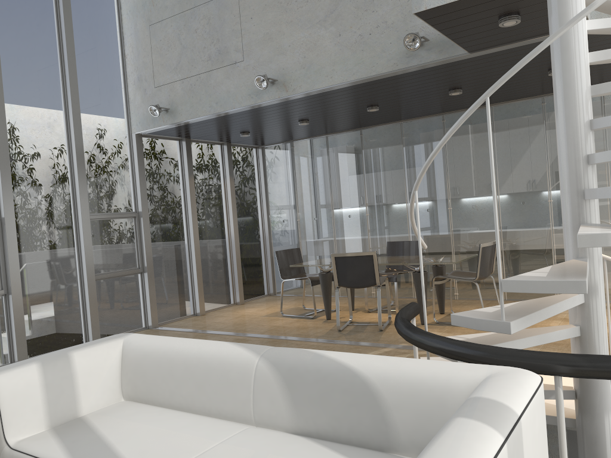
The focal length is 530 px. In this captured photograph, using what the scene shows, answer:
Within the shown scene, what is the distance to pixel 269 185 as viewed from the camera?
31.1 ft

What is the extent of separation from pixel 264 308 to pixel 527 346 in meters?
5.63

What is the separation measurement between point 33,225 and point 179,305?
2453mm

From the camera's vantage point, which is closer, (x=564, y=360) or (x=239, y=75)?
(x=564, y=360)

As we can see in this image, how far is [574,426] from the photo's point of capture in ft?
10.7

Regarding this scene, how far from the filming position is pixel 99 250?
267 inches

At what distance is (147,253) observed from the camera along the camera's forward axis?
286 inches

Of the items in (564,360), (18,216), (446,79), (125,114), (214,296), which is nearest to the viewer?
(564,360)

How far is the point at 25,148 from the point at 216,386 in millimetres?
4664

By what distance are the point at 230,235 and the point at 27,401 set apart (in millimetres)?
6140

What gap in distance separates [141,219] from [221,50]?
254cm

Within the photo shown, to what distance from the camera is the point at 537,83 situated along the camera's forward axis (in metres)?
6.09

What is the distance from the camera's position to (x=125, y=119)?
7.22 m

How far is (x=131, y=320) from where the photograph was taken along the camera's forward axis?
281 inches

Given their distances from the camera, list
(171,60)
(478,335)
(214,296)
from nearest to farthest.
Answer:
1. (478,335)
2. (171,60)
3. (214,296)

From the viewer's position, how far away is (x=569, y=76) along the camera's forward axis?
3.06 meters

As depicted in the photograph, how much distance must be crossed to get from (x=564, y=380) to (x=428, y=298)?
398 cm

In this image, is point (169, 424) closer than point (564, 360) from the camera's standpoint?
No

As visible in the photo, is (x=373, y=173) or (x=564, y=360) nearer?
(x=564, y=360)

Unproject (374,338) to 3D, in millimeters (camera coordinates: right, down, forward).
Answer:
(746, 1185, 5726)

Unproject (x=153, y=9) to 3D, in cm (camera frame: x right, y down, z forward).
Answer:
(-198, -284, 686)

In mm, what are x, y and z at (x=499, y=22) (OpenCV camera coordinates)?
(1423, -1511, 3877)

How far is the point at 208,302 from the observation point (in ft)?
27.4
